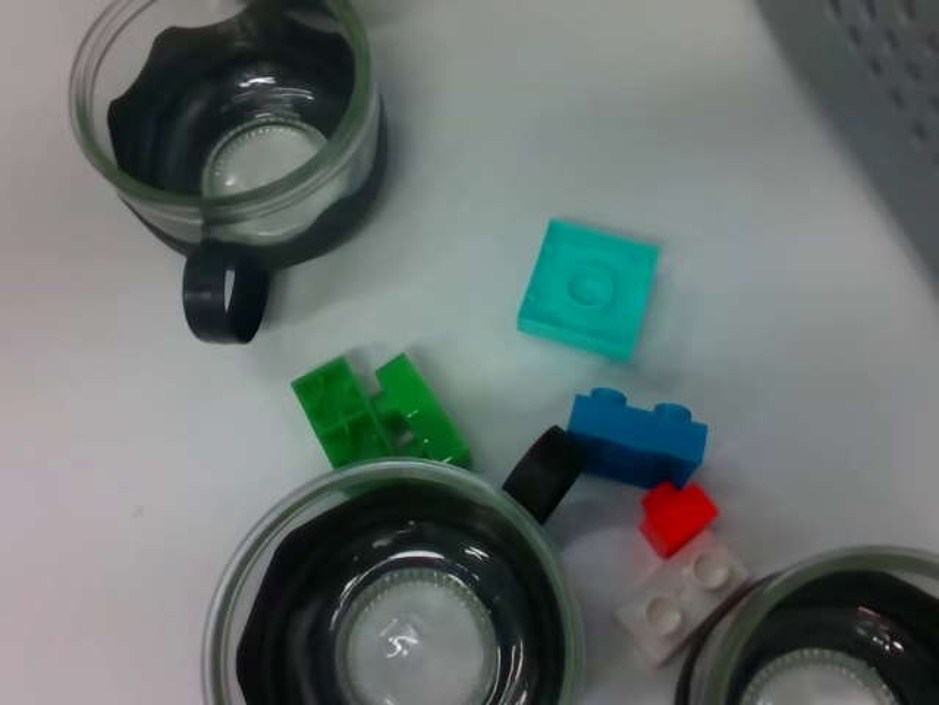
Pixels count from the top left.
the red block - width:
2 centimetres
